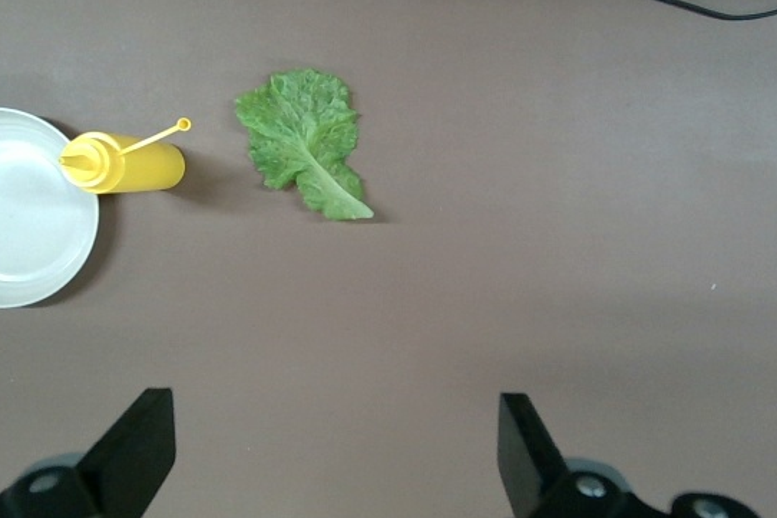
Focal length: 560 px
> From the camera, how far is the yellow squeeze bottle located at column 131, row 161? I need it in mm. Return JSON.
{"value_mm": 437}
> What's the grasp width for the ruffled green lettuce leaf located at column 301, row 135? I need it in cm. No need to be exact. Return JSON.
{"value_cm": 11}
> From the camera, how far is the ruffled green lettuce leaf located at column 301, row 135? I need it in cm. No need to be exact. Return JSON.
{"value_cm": 54}
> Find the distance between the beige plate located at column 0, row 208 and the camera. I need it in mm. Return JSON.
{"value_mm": 559}
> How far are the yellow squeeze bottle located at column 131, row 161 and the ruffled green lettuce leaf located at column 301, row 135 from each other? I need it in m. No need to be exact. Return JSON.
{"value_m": 0.16}
